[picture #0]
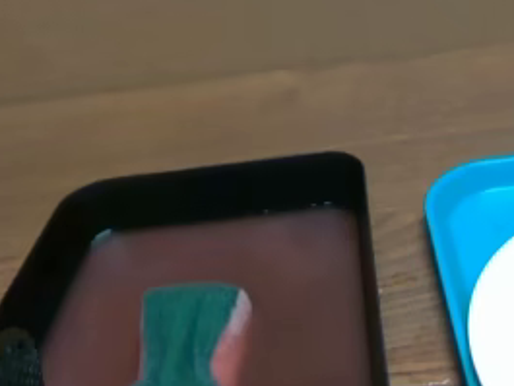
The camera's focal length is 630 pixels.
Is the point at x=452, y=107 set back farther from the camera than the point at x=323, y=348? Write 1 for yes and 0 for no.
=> 1
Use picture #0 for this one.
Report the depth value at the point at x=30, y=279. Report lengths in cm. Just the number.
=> 34.9
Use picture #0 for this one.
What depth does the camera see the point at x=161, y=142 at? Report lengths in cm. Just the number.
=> 53.1
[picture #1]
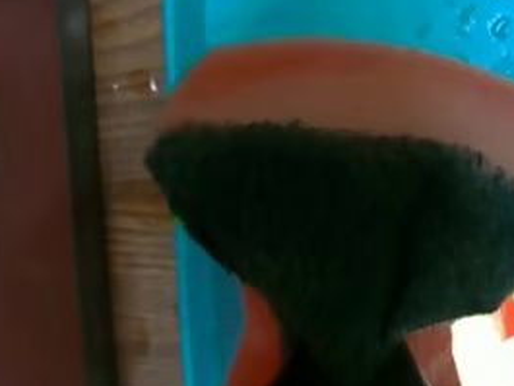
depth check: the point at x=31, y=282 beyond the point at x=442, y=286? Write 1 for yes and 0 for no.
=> 1
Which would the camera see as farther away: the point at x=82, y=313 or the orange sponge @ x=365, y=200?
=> point at x=82, y=313
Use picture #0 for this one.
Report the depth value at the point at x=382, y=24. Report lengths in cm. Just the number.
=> 58.2
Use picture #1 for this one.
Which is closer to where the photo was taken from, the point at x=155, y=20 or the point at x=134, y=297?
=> point at x=155, y=20
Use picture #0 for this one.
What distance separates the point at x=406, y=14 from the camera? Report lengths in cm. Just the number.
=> 57.3
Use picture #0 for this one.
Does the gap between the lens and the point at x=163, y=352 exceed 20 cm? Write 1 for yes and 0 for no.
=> 1
